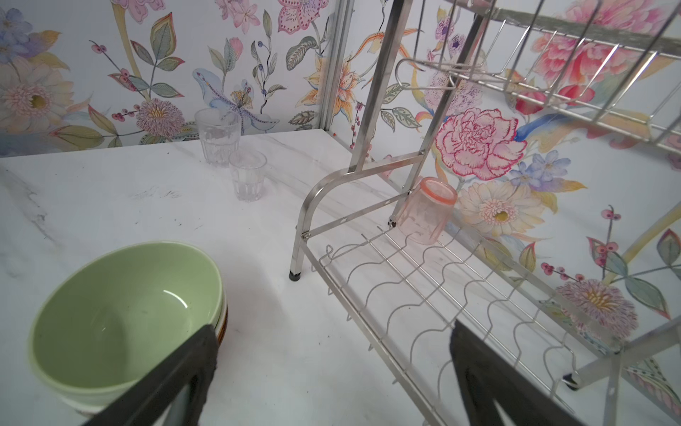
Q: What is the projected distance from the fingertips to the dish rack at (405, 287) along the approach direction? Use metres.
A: 0.210
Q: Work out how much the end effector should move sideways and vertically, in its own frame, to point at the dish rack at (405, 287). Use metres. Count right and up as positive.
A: 0.118, -0.189
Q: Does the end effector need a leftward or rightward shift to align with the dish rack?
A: right
